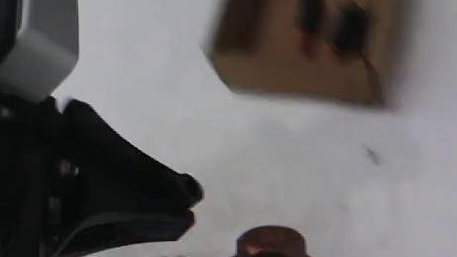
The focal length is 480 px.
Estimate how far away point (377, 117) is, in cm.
36.4
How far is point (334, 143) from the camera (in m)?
0.364
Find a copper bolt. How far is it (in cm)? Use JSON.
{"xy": [271, 255], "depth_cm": 9.8}
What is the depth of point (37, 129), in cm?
19.5
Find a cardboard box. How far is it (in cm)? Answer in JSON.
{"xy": [292, 77], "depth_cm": 37.5}
